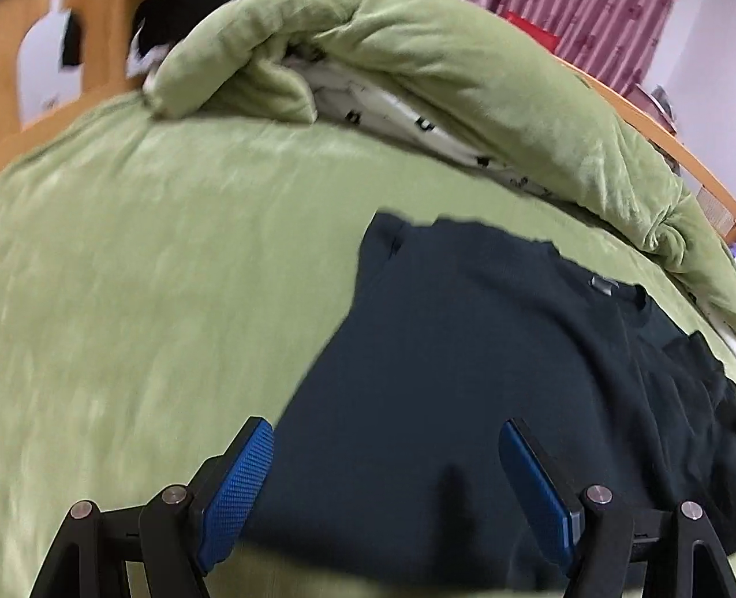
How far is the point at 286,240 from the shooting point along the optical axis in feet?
0.935

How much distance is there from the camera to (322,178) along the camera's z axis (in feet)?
1.227

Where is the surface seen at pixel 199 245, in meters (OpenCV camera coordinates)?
(-0.135, -0.045, 0.260)

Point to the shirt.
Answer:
[479, 361]

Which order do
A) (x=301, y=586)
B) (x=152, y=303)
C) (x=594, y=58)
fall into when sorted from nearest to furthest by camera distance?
(x=301, y=586) → (x=152, y=303) → (x=594, y=58)

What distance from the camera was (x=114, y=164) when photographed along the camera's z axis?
0.320 meters

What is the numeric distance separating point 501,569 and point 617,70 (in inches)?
104.12

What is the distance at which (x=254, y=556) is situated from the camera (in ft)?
0.415

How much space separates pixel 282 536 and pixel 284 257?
0.199 m

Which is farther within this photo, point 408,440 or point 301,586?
point 408,440

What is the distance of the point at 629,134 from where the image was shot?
0.466 m

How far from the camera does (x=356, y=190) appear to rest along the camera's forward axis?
0.371 metres

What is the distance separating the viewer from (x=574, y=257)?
1.328 ft

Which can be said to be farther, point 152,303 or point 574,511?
point 152,303

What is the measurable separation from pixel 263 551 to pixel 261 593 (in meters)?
0.022

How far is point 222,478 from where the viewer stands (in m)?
0.078

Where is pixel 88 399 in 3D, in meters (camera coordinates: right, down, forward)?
(-0.164, 0.053, 0.153)

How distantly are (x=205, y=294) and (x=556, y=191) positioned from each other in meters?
0.502
